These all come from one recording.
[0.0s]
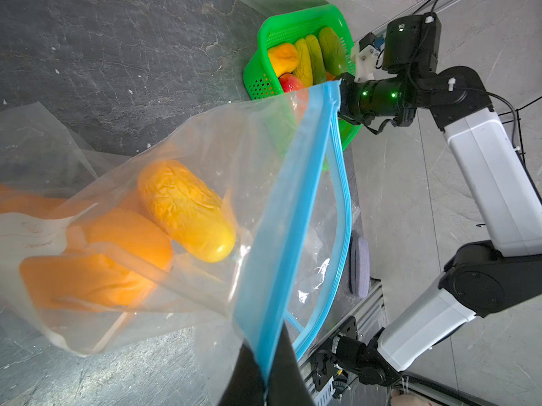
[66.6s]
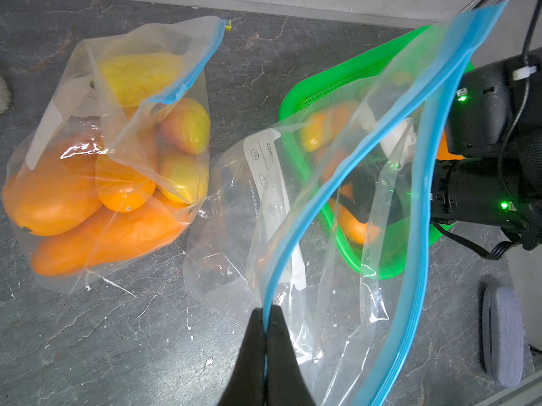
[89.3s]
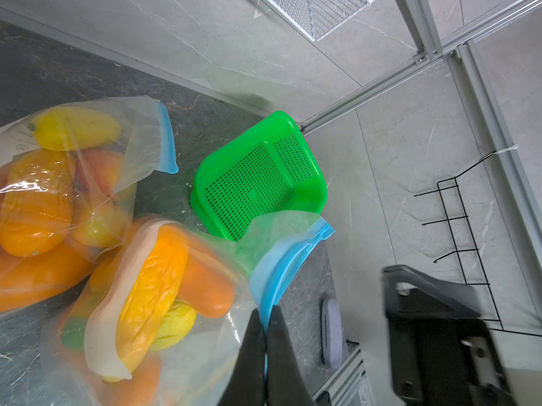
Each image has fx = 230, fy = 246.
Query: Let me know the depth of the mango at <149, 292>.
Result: Approximately 19.4 centimeters
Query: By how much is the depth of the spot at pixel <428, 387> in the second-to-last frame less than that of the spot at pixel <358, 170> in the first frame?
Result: 41.7 centimeters
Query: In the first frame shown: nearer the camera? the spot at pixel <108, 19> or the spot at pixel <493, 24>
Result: The spot at pixel <108, 19>
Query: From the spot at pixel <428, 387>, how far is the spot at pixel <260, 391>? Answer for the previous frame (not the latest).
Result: Approximately 50.0 centimeters
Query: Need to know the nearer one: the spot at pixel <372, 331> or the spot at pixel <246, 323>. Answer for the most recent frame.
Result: The spot at pixel <246, 323>
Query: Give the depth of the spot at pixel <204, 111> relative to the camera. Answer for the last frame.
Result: Approximately 52.1 centimeters
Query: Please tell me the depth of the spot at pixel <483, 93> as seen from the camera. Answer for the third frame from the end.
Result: Approximately 27.7 centimeters
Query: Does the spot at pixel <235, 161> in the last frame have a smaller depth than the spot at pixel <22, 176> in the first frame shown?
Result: No
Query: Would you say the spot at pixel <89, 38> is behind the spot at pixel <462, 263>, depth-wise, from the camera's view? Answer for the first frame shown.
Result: No
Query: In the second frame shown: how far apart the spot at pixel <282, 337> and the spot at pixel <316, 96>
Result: Approximately 28.7 centimeters
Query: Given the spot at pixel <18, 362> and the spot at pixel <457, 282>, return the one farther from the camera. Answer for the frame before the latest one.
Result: The spot at pixel <457, 282>
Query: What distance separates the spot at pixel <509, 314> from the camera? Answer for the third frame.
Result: Approximately 53.5 centimeters
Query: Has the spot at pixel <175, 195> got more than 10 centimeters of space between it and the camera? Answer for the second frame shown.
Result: Yes
